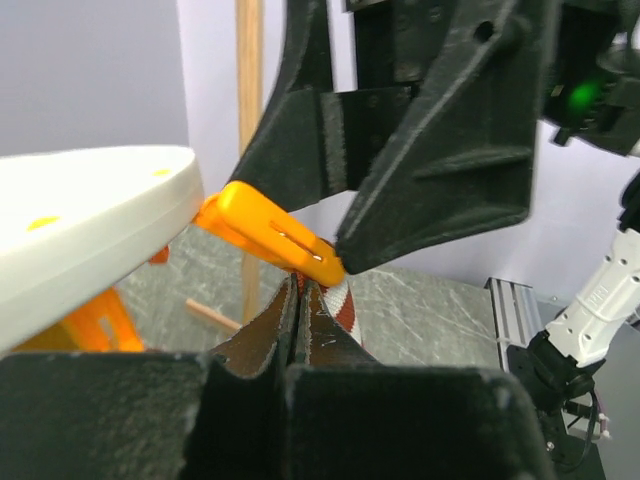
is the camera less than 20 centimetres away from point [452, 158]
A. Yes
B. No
A
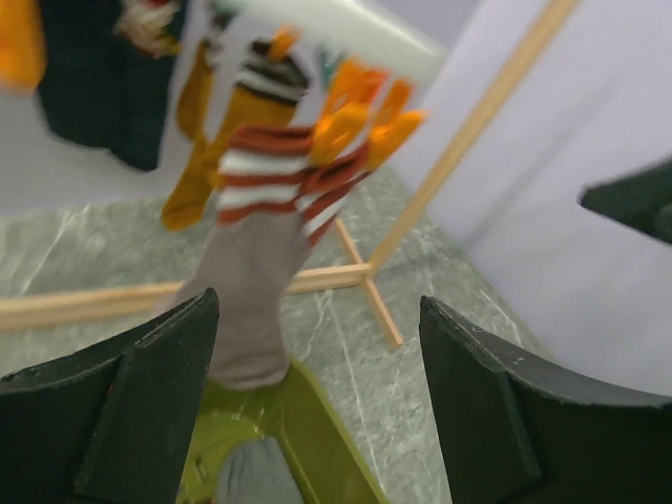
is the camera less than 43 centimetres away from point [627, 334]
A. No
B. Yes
A
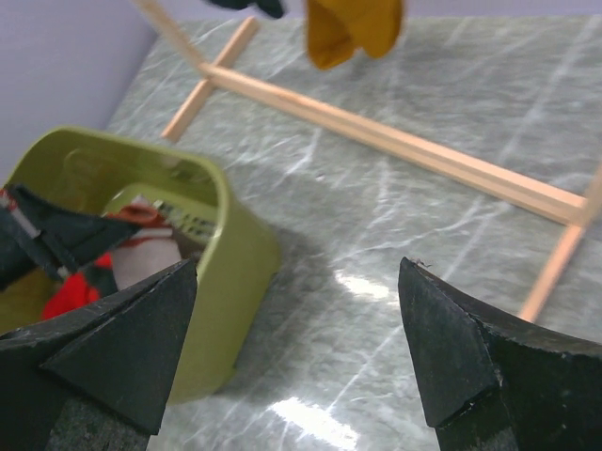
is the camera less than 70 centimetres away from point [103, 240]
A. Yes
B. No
A
